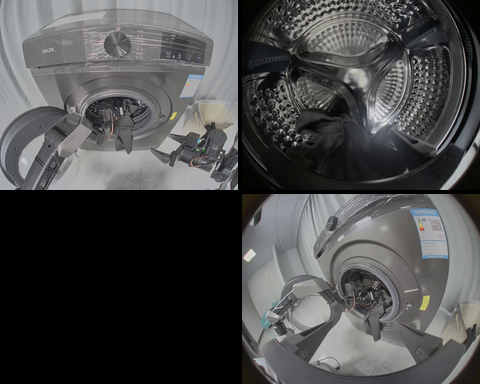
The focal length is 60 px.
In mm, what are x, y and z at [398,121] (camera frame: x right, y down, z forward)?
(161, 114, 236)

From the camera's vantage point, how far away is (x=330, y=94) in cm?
20.8

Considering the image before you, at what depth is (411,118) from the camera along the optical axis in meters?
0.196

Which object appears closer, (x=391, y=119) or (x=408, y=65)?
(x=408, y=65)

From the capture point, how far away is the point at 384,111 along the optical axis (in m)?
0.264

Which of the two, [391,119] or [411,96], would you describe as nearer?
[411,96]

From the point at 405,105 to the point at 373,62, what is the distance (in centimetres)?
22.2

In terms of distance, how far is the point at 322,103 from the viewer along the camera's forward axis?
21.6cm

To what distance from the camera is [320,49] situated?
150 mm

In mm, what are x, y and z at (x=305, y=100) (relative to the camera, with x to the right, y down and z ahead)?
(-210, 21, 194)

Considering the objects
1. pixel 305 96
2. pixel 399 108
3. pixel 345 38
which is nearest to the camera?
pixel 345 38

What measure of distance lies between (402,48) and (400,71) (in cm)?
9.5

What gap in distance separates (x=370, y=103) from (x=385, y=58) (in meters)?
0.162

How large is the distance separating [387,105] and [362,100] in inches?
4.94

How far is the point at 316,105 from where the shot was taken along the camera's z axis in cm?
21.1

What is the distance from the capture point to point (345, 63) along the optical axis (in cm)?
17.4

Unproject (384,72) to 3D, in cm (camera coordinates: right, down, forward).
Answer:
(7.8, -7.4, 19.8)

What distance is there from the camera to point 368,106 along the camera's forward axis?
0.222 m

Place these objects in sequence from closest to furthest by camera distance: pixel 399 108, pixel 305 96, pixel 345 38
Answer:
pixel 345 38 < pixel 305 96 < pixel 399 108

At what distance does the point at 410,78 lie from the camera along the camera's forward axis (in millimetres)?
224

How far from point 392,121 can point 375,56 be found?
0.270 meters

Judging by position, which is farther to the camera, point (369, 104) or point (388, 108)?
point (388, 108)

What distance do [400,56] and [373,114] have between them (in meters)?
0.246
